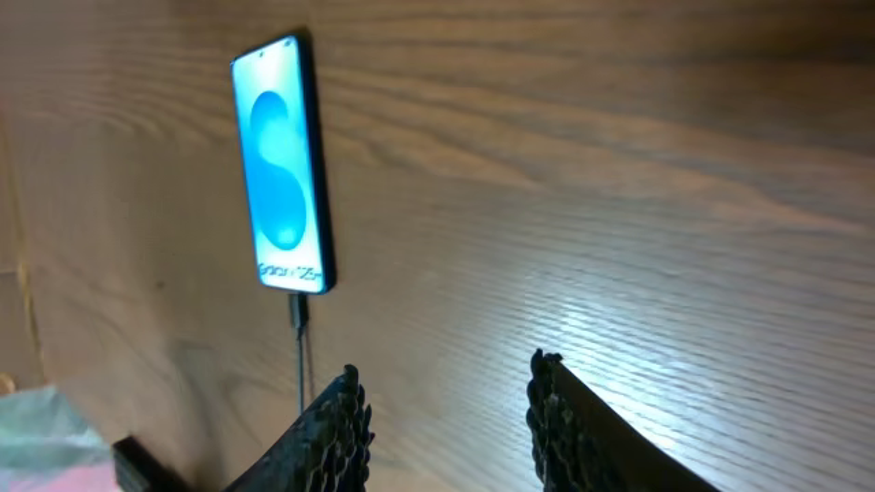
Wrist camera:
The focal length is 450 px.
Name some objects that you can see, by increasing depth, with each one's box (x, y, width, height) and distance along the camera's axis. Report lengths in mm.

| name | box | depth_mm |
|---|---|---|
| smartphone | [231, 31, 104, 263] | 274 |
| black charging cable | [288, 292, 21, 123] | 302 |

